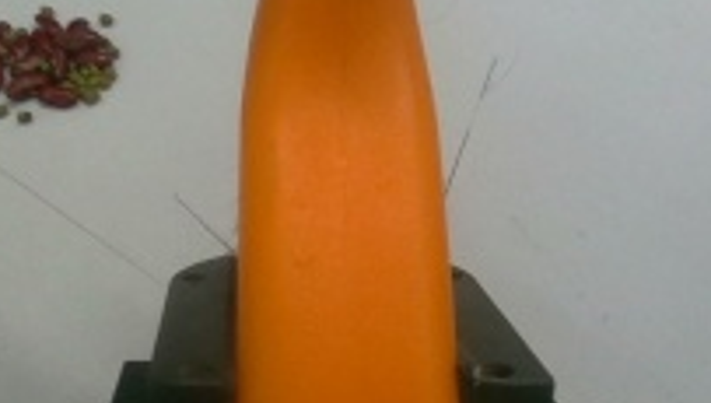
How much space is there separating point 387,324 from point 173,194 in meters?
0.17

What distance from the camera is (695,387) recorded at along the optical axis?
8.50 inches

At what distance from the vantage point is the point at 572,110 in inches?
11.11

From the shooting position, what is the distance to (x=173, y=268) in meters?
0.22

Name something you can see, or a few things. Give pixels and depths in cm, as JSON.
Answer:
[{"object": "beans", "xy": [36, 64], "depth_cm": 26.9}, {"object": "orange handle", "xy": [348, 292], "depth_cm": 8.1}]

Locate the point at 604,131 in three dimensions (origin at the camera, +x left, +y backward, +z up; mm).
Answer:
(-83, -276, 23)

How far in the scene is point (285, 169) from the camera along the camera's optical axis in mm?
87

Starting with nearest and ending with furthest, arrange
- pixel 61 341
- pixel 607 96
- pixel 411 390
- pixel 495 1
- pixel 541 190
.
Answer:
pixel 411 390
pixel 61 341
pixel 541 190
pixel 607 96
pixel 495 1

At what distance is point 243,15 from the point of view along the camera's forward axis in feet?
0.99

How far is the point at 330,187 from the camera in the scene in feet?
0.28

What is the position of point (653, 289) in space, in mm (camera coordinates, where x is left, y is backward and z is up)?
(-86, -236, -26)

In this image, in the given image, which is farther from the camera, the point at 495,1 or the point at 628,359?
the point at 495,1

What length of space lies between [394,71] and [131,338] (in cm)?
14.1

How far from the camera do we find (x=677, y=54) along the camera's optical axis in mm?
306

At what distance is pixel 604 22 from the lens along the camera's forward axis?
31.5cm

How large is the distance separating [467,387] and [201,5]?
0.26 meters

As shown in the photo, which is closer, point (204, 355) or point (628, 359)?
point (204, 355)

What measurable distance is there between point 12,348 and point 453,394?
0.16 m
